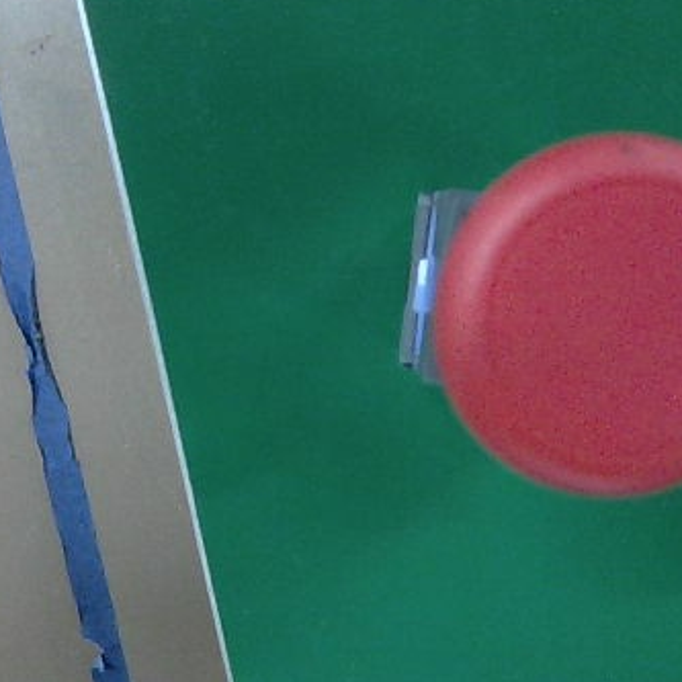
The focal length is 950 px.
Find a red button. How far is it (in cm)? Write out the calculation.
Position in the image: (617, 302)
Endpoints: (616, 134), (616, 494)
Size in the image = 494 − 134 = 360 px
True size ≈ 4.8 cm
Depth = focal length × true size / size in the image = 950 × 4.8 / 360 = 12.7 cm
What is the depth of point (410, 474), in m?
0.18
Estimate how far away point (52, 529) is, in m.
0.25
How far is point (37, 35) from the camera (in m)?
0.24
